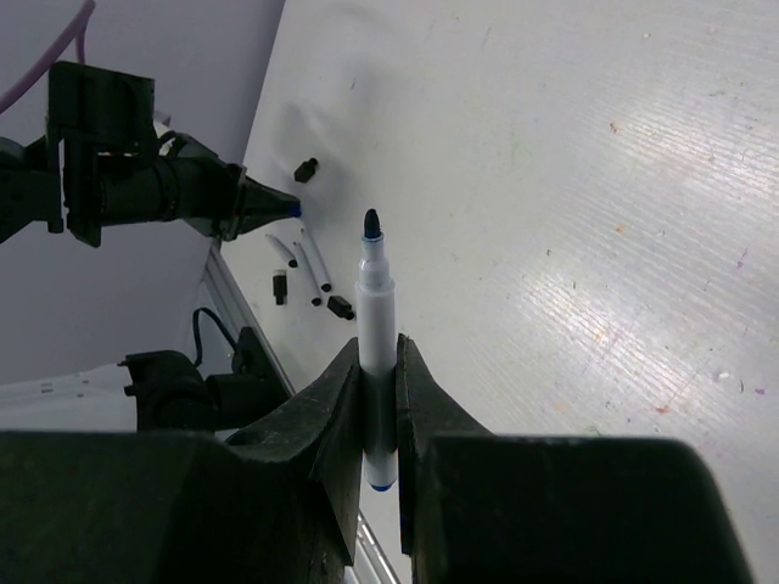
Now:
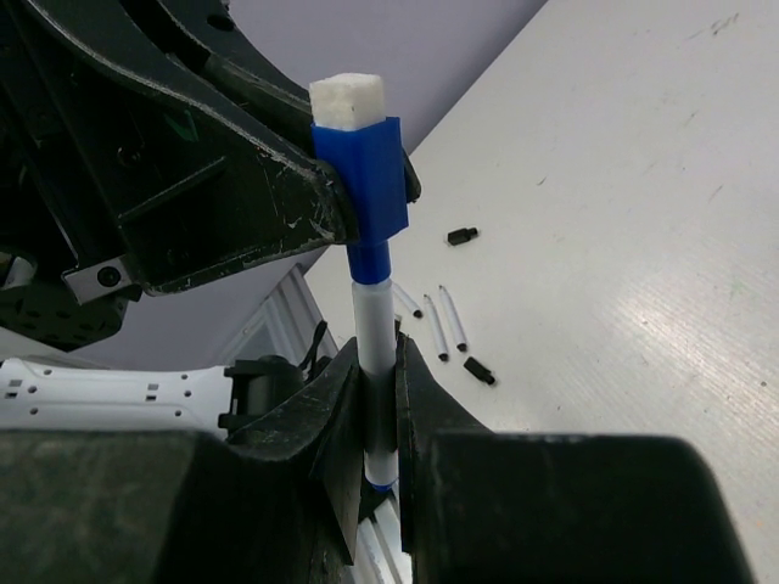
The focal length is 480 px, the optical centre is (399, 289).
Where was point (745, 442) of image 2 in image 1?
[540, 322]
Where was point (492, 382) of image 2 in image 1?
[351, 317]
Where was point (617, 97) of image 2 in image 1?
out of view
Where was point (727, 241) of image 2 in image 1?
[501, 95]
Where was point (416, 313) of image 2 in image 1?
[291, 263]
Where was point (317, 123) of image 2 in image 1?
moved
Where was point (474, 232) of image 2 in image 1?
[314, 163]
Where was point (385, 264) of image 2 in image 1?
moved
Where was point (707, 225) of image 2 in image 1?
[483, 82]
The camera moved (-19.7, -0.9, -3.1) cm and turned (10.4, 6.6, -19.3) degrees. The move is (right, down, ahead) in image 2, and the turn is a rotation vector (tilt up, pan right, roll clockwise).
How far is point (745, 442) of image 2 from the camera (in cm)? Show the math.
In image 1: (540, 322)
Lens distortion: small
Without the rotation = (540, 322) rotated by (-10.4, -6.6, 19.3) degrees = (453, 445)
Parallax in x = 453 - 745 = -292 px
Pixels from centre = 453 - 399 = 54 px
Depth = (focal length × move right - pixels from centre × move ahead) / parallax = (480 × (-19.7) - 54 × (-3.1)) / (-292) = (-9456 - (-167.4)) / (-292) = -9288.6 / (-292) = 31.8 cm
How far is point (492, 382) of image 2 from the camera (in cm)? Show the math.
In image 1: (351, 317)
Lens distortion: small
Without the rotation = (351, 317) rotated by (-10.4, -6.6, 19.3) degrees = (271, 378)
Parallax in x = 271 - 492 = -221 px
Pixels from centre = 271 - 399 = -128 px
Depth = (focal length × move right - pixels from centre × move ahead) / parallax = (480 × (-19.7) - (-128) × (-3.1)) / (-221) = (-9456 - 396.8) / (-221) = -9852.8 / (-221) = 44.6 cm
